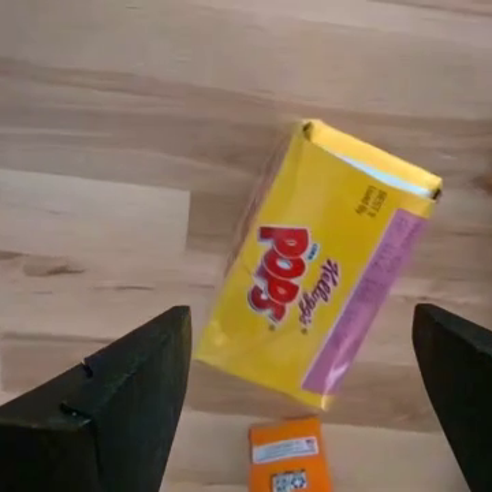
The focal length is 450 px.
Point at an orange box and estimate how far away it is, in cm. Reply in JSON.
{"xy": [289, 458], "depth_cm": 24.2}
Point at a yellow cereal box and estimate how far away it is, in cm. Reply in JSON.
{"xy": [343, 207], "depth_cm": 10.7}
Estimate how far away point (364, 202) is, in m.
0.106
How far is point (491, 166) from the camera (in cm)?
22.9
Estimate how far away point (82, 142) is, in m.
0.223
